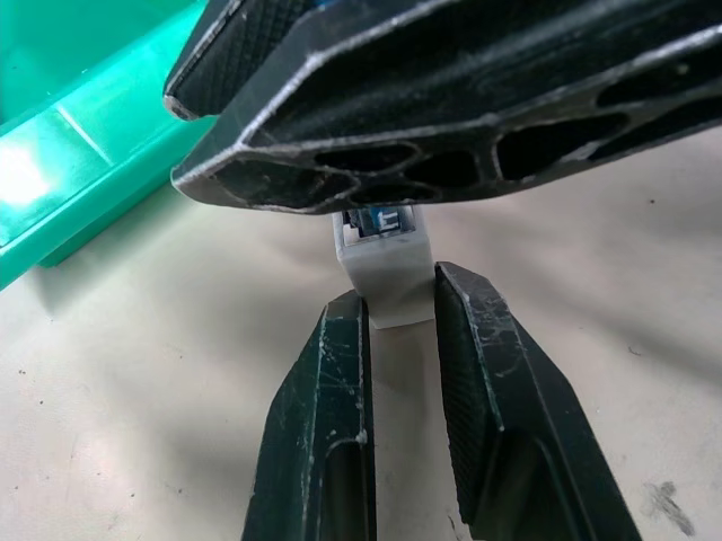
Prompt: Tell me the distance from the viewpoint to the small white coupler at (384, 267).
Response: Roughly 9 cm.

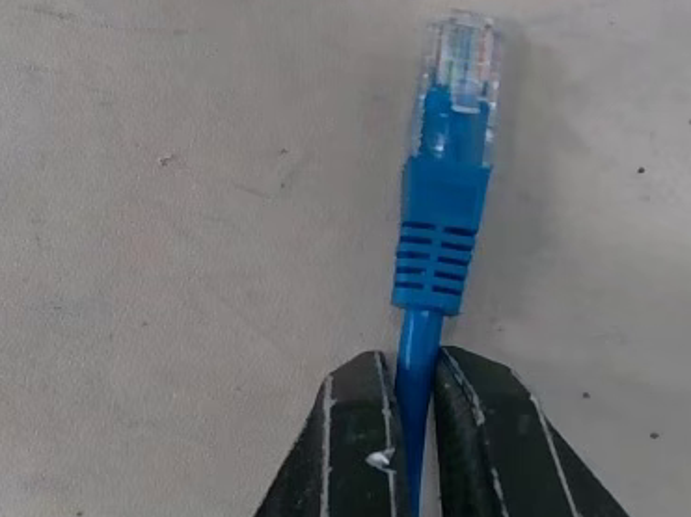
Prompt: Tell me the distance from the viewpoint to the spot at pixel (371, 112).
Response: Roughly 10 cm.

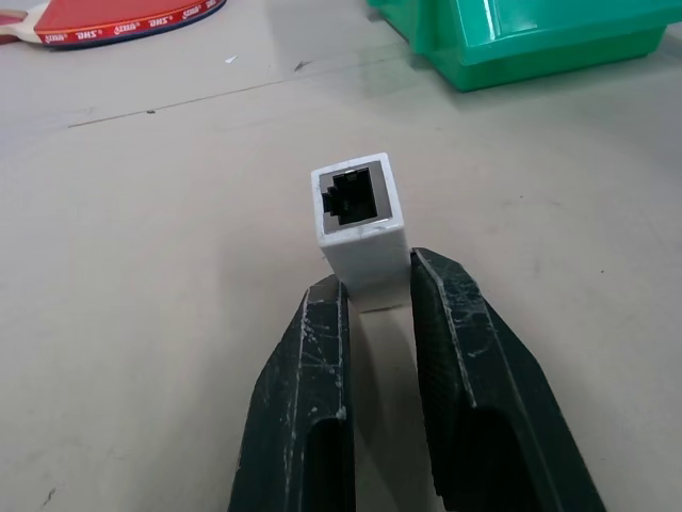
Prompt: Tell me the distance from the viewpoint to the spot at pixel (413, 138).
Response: Roughly 17 cm.

